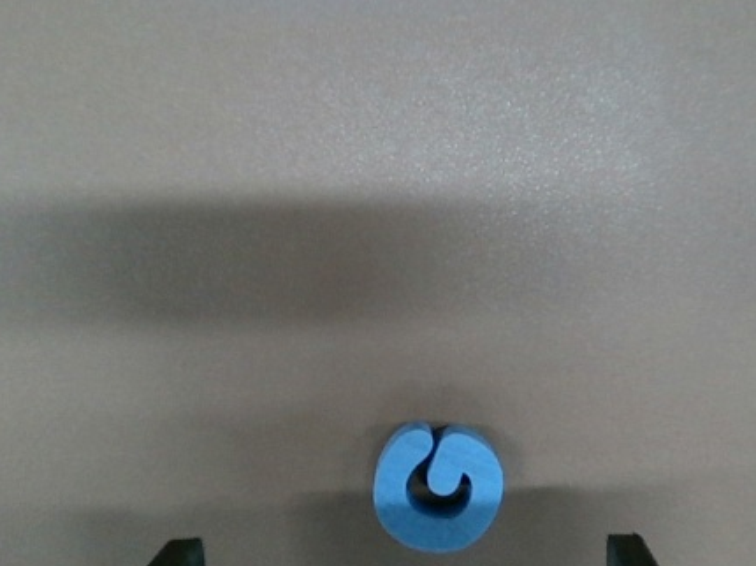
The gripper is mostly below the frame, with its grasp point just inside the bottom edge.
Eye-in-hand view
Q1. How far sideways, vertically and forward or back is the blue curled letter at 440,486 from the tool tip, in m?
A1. Right 0.008 metres, up 0.016 metres and back 0.002 metres.

